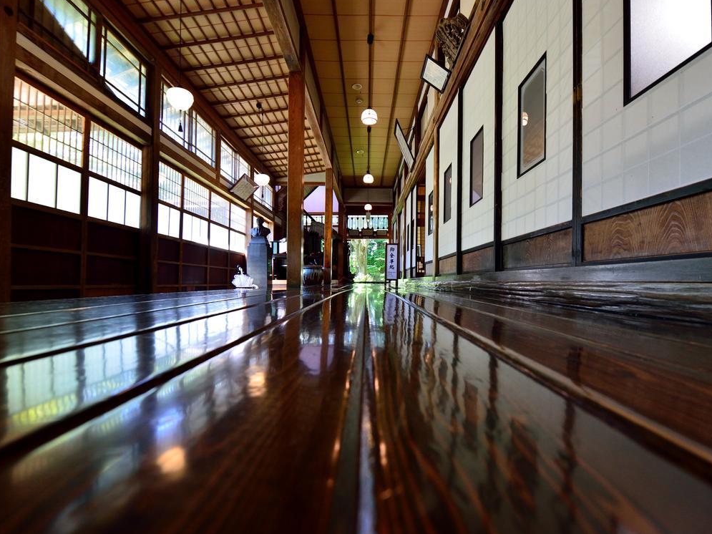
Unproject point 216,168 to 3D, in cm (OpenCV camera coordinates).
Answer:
(-274, -193, 678)

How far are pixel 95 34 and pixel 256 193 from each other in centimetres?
524

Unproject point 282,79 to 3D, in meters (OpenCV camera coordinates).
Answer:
(-1.20, -3.05, 5.61)

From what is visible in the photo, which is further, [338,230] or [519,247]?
[338,230]

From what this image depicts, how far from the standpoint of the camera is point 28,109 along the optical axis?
3.23 meters

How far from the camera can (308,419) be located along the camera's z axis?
0.79 ft

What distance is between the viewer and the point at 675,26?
3.85 feet

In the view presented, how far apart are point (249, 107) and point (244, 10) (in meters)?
2.43

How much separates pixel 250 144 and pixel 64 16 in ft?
15.1

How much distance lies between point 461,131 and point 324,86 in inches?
121

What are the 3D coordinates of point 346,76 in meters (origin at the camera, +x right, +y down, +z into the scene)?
(-0.14, -2.98, 5.39)

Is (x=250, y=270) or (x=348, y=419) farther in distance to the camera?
(x=250, y=270)

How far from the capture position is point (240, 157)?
7.98 meters

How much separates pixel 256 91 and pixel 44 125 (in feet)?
10.8

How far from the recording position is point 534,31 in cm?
214

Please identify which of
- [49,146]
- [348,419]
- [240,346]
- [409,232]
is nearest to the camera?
[348,419]

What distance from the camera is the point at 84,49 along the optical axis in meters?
3.71

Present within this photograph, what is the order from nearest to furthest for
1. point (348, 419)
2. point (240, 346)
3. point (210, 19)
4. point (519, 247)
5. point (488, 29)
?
point (348, 419) → point (240, 346) → point (519, 247) → point (488, 29) → point (210, 19)

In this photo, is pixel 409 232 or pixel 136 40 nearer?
pixel 136 40

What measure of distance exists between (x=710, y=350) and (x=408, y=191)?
743cm

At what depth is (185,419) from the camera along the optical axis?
0.23m

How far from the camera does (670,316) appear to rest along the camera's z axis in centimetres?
91

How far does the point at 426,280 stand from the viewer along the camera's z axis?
16.3 feet
